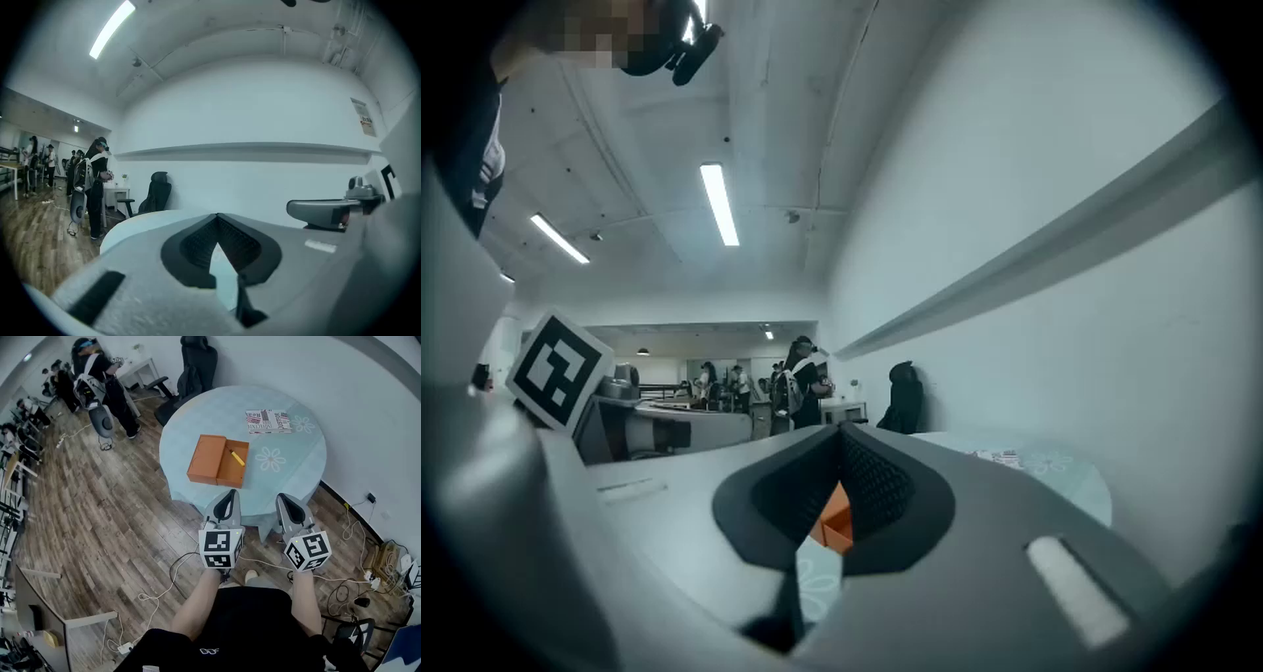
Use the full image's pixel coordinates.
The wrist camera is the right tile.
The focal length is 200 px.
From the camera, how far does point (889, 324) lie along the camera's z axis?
5.130 feet

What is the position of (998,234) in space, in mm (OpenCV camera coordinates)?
(617, -390, 627)

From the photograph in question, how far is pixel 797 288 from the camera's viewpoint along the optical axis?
3.58 metres

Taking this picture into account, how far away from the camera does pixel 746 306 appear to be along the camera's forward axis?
10.629 feet

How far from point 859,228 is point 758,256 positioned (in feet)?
6.67

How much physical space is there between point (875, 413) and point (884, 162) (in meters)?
2.49

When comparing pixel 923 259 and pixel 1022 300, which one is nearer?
pixel 1022 300

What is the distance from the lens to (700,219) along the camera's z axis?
7.097ft

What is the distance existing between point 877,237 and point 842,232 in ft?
3.67

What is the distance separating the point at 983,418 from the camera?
0.86 metres

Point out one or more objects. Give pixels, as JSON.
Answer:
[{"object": "orange box", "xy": [835, 517]}]

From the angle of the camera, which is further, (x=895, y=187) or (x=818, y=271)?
(x=818, y=271)

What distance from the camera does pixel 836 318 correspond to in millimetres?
2927

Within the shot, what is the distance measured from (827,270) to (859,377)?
2008 mm

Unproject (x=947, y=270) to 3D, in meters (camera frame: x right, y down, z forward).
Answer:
(0.531, -0.316, 0.915)

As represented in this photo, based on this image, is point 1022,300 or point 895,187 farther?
point 895,187

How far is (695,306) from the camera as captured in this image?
9.705ft

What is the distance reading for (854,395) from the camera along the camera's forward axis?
2.51 m
